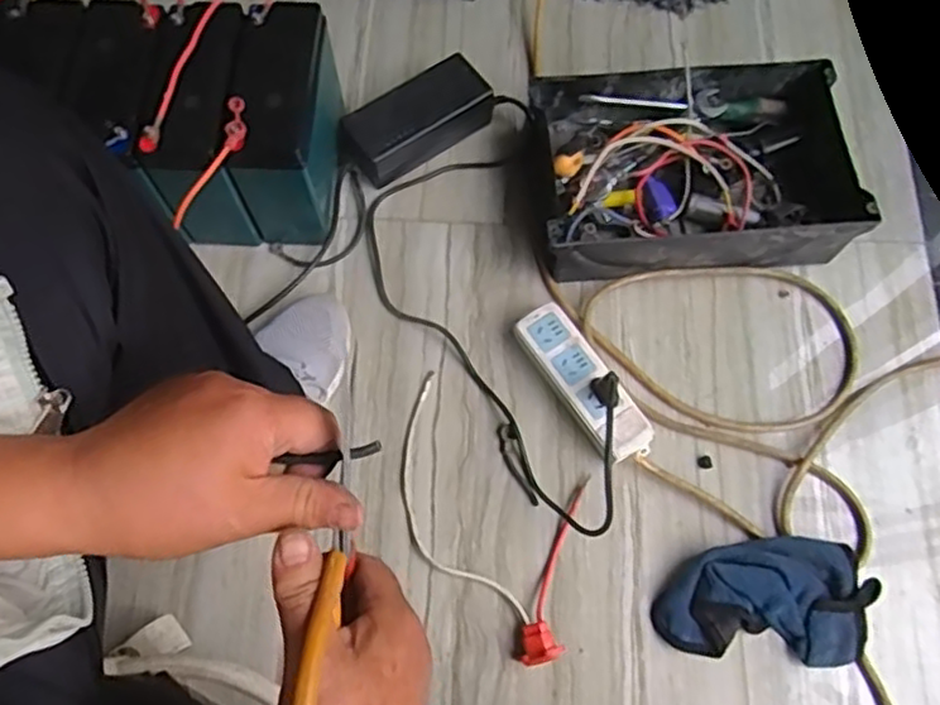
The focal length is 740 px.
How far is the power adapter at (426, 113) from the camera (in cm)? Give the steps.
Edges: (344, 158), (484, 78)
Real size: about 18.4 cm
Size in pixels = sqrt((484 - 344)^2 + (158 - 78)^2) = 161 px
Depth = focal length * real size / size in pixels = 740 * 18.4 / 161 = 84.6 cm
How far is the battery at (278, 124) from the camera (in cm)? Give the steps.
Edges: (288, 3), (284, 243)
Real size: about 25.1 cm
Size in pixels = sqrt((288 - 284)^2 + (243 - 3)^2) = 240 px
Depth = focal length * real size / size in pixels = 740 * 25.1 / 240 = 77.4 cm
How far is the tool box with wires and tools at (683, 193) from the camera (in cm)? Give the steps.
Edges: (533, 186), (852, 161)
Real size: about 35.0 cm
Size in pixels = sqrt((852 - 533)^2 + (186 - 161)^2) = 320 px
Depth = focal length * real size / size in pixels = 740 * 35.0 / 320 = 80.9 cm
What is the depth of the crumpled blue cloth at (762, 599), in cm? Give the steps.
Edges: (651, 603), (867, 624)
Real size: about 20.0 cm
Size in pixels = sqrt((867 - 651)^2 + (624 - 603)^2) = 217 px
Depth = focal length * real size / size in pixels = 740 * 20.0 / 217 = 68.2 cm
